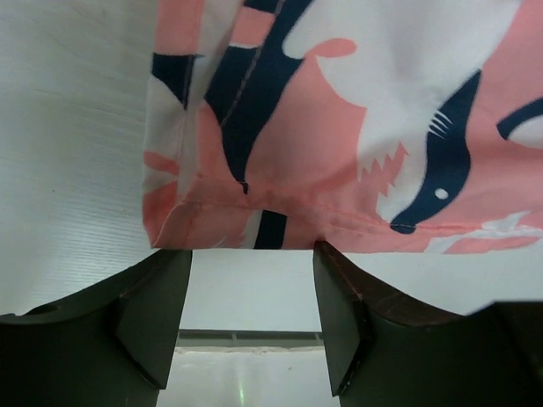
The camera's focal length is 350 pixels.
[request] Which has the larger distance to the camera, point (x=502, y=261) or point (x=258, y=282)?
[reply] Point (x=502, y=261)
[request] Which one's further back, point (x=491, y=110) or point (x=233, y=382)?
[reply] Point (x=233, y=382)
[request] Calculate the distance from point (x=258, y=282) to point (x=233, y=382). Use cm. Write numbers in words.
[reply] Twenty-one centimetres
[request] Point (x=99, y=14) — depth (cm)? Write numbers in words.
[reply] Ten centimetres
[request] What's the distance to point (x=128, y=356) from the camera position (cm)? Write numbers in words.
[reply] Eight centimetres
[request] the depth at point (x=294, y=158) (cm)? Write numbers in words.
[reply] Fourteen centimetres
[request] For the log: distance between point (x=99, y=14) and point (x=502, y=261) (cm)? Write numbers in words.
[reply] Thirty-two centimetres
